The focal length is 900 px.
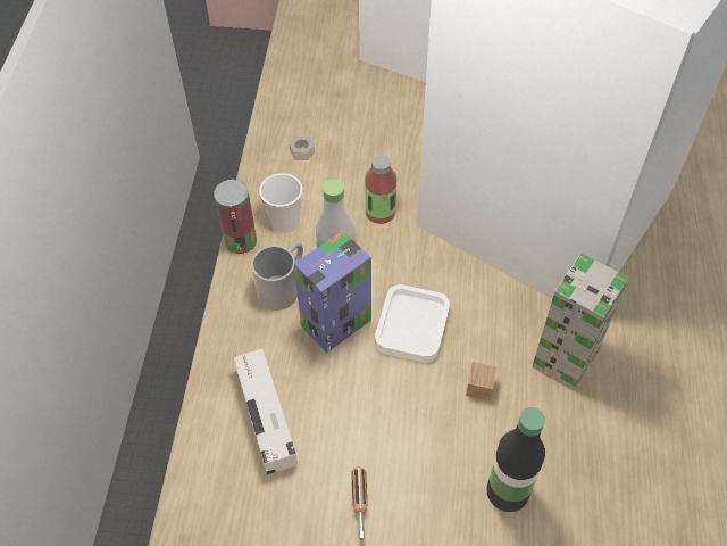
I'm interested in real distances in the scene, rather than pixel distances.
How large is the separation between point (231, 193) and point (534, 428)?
605 mm

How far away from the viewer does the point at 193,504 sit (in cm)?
124.1

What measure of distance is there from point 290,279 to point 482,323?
30.7cm

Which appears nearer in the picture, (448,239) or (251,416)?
(251,416)

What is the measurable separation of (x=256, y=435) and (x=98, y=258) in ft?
2.42

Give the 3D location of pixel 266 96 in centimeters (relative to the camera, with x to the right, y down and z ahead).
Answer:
(-18.3, -33.3, 169.3)

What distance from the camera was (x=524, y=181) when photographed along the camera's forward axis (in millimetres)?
1270

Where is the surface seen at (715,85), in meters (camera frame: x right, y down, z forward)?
(0.523, -0.278, 1.330)

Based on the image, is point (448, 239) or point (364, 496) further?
point (448, 239)

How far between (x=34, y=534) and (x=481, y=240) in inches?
37.63

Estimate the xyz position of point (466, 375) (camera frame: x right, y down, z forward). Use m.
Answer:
(0.155, 0.155, 1.352)

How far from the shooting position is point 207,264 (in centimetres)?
235.2

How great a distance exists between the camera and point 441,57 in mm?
1196

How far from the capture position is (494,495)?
1.21 meters

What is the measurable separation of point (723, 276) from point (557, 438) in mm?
414

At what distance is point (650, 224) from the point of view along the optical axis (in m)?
1.51

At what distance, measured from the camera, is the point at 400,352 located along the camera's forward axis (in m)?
1.36

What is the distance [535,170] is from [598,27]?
26.6 centimetres

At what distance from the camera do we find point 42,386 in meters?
1.60

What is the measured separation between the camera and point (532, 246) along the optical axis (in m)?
1.36
